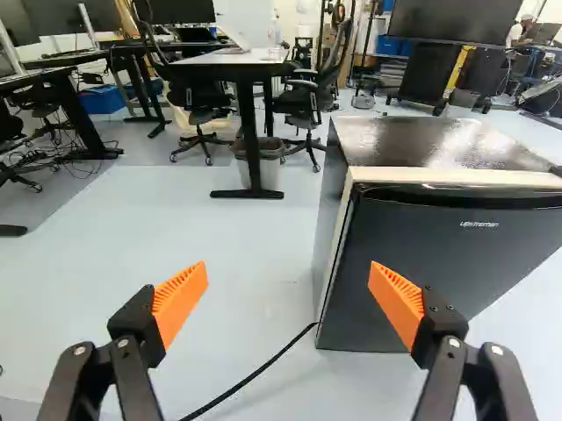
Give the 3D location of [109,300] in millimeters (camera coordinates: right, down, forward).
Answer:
(-896, 404, 1027)

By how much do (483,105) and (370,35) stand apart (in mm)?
2219

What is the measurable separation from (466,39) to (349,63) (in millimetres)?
2093

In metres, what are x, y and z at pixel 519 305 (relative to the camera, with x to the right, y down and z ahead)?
(1.129, 0.425, 0.994)

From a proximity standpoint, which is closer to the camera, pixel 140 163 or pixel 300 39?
pixel 140 163

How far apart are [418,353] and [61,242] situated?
6.435 feet

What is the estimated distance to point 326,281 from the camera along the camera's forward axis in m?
0.63

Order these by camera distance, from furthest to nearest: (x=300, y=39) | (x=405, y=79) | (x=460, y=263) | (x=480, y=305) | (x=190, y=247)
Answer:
1. (x=405, y=79)
2. (x=300, y=39)
3. (x=190, y=247)
4. (x=480, y=305)
5. (x=460, y=263)

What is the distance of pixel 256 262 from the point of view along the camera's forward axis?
1190mm

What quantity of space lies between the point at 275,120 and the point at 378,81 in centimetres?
262.4

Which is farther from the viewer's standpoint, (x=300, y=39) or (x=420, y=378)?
(x=300, y=39)

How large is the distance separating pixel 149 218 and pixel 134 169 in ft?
2.89

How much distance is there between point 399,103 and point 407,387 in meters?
4.47

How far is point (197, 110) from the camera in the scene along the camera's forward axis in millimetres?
1808

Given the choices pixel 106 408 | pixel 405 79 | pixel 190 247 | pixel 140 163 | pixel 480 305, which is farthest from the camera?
pixel 405 79

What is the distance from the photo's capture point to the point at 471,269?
0.47 m

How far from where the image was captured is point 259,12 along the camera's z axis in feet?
11.05

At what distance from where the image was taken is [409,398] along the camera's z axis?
0.75 metres

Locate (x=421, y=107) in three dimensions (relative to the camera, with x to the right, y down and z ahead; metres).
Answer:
(2.343, -1.983, 3.672)

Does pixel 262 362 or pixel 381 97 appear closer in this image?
pixel 262 362

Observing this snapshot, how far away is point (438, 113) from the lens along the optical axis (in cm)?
336.8

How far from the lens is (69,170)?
6.663 ft

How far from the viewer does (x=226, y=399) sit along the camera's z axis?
753mm
